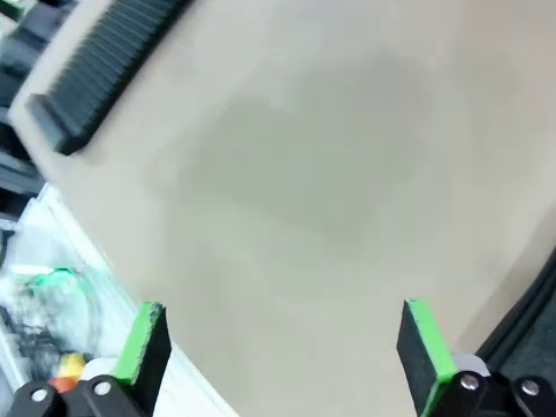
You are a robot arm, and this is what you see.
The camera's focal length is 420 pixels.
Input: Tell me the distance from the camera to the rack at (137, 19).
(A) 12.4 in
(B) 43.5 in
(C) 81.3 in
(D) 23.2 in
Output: (D)
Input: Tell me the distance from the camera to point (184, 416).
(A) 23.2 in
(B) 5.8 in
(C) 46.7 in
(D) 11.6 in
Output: (A)
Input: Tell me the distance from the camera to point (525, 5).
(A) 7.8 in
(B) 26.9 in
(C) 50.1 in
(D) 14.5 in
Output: (D)
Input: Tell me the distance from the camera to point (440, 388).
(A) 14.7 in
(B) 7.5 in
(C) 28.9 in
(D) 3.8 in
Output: (D)
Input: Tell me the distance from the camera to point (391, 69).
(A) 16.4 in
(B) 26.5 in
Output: (A)
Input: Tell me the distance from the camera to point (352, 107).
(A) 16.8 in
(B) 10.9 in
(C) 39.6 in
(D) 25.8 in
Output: (A)
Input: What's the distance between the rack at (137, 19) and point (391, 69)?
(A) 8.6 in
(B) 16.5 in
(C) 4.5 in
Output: (B)
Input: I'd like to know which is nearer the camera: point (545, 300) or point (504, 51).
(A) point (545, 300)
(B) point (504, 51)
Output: (A)
